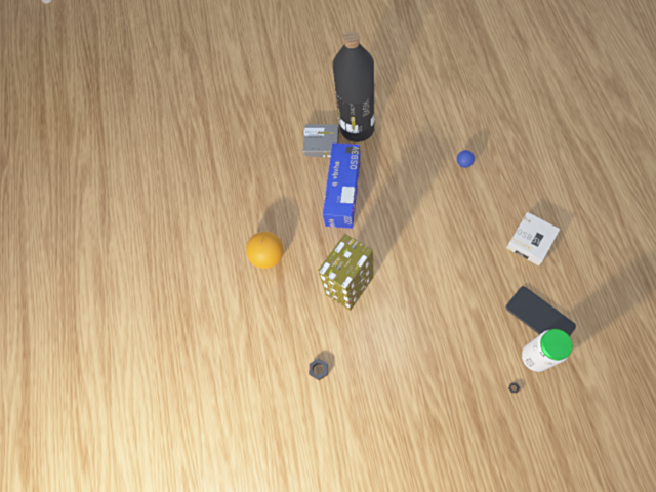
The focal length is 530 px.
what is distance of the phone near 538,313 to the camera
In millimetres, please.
~1101 millimetres.
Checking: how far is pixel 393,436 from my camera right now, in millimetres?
~1048 millimetres.
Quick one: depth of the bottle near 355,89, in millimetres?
~1115 millimetres.
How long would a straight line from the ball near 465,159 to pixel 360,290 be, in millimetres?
~404 millimetres.
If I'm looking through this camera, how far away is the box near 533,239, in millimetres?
~1140 millimetres.
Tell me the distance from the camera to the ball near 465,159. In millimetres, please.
~1217 millimetres.
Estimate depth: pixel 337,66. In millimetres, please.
~1088 millimetres.
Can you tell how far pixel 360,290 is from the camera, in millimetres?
~1120 millimetres.
